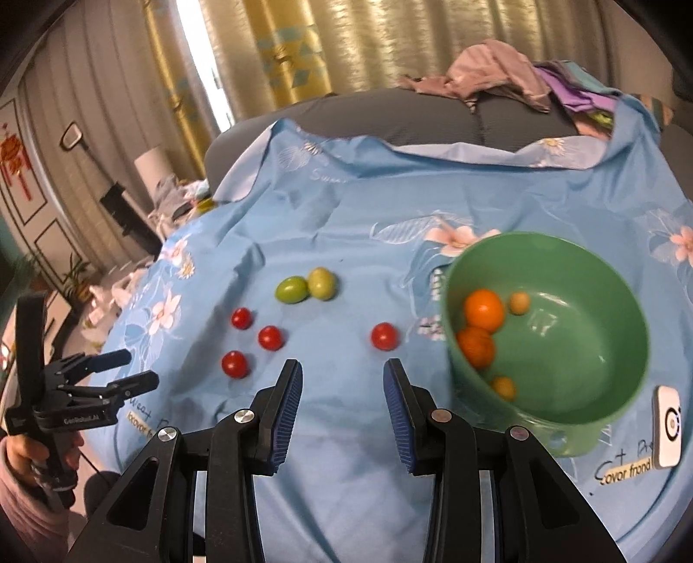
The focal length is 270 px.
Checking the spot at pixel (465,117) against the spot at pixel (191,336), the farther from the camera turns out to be the spot at pixel (465,117).
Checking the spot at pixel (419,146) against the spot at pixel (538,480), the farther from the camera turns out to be the spot at pixel (419,146).
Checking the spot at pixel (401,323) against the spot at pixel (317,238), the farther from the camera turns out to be the spot at pixel (317,238).
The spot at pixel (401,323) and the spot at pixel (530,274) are 15.7 cm apart.
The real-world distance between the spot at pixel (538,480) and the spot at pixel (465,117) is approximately 66.9 cm.
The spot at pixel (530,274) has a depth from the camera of 24.0 cm.
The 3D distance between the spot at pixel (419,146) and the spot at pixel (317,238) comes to 34.4 cm.
